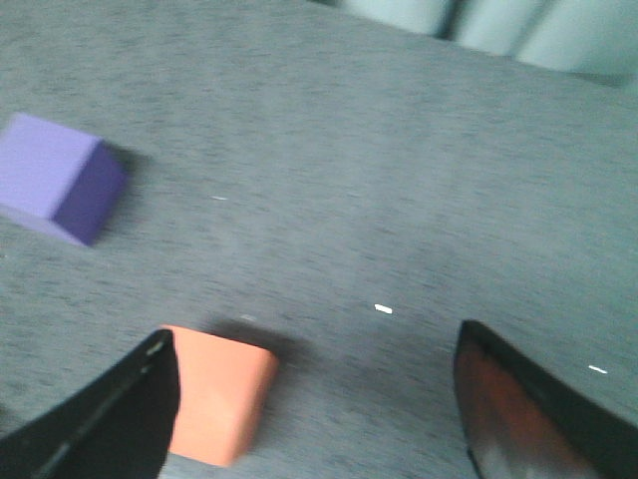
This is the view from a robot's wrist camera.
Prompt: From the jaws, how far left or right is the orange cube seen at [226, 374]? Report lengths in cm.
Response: Left 5.1 centimeters

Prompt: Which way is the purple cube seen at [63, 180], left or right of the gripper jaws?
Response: Left

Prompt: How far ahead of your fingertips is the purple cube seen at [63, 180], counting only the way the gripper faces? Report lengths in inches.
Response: Approx. 7.6 inches

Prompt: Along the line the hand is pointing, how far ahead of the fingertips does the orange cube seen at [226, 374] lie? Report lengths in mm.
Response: Approx. 120 millimeters

